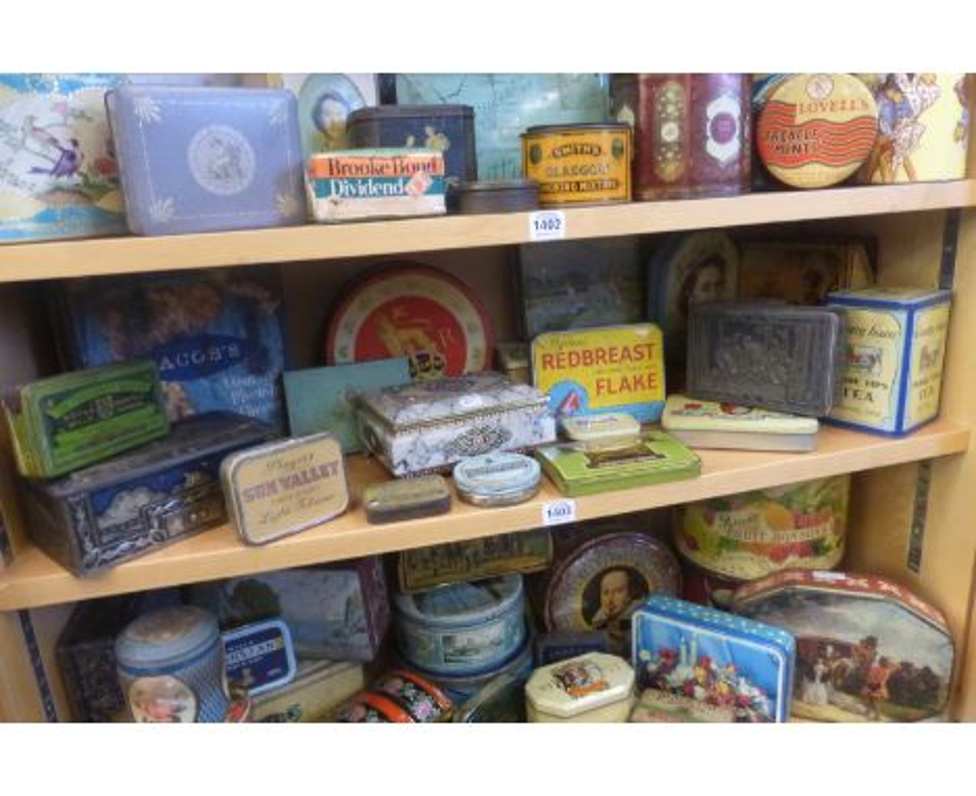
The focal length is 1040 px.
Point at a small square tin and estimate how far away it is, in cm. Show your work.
Pixel: (451, 421)
Opposite edges: (359, 430), (547, 411)
Size in pixels = √((547 − 359)² + (430 − 411)²) = 189 px
Real size ≈ 16.4 cm
Depth = focal length × real size ÷ size in pixels = 1040 × 16.4 ÷ 189 = 90.2 cm
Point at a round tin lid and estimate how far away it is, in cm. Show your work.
Pixel: (411, 321)
Opposite edges: (332, 315), (493, 332)
Size in pixels = √((493 − 332)² + (332 − 315)²) = 162 px
Real size ≈ 15.5 cm
Depth = focal length × real size ÷ size in pixels = 1040 × 15.5 ÷ 162 = 99.5 cm
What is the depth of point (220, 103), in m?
0.766
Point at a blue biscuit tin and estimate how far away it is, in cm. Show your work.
Pixel: (207, 157)
Opposite edges: (115, 144), (303, 171)
Size in pixels = √((303 − 115)² + (171 − 144)²) = 190 px
Real size ≈ 14.0 cm
Depth = focal length × real size ÷ size in pixels = 1040 × 14.0 ÷ 190 = 76.6 cm
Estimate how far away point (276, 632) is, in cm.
93.1
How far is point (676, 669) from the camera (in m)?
0.971
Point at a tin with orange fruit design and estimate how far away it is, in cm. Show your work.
Pixel: (766, 530)
Opposite edges: (674, 542), (845, 517)
Size in pixels = √((845 − 674)² + (542 − 517)²) = 173 px
Real size ≈ 17.1 cm
Depth = focal length × real size ÷ size in pixels = 1040 × 17.1 ÷ 173 = 102.8 cm
